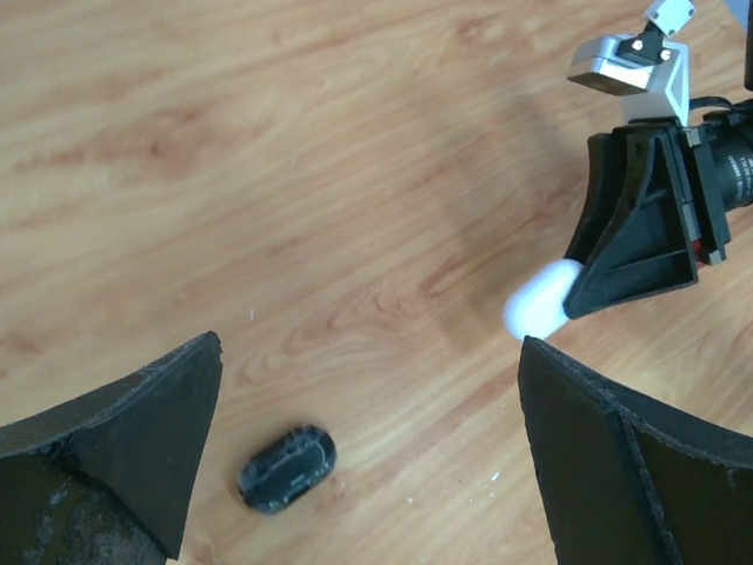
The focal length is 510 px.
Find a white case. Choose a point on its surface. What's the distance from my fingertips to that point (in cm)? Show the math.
Where the fingertips would meet: at (369, 347), depth ≈ 14.9 cm
White case: at (540, 296), depth ≈ 33.8 cm
Ahead = object depth − fingertip depth = 33.8 − 14.9 = 18.9 cm
Right of the fingertips ≈ 11.2 cm
Down from the fingertips ≈ -1.2 cm
Straight-line distance = √(ahead² + right² + down²) = √(18.9² + 11.2² + (-1.2)²) = 22.0 cm
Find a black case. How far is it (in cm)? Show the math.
Position in the image: (287, 467)
Edge pixels: (244, 500), (330, 436)
Span in the image = √((330 − 244)² + (500 − 436)²) = 107 px
Real span ≈ 6.5 cm
Distance = focal length × real span ÷ span in the image = 510 × 6.5 ÷ 107 = 31.0 cm
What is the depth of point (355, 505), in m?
0.353
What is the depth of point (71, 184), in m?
0.349
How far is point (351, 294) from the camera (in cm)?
38.8
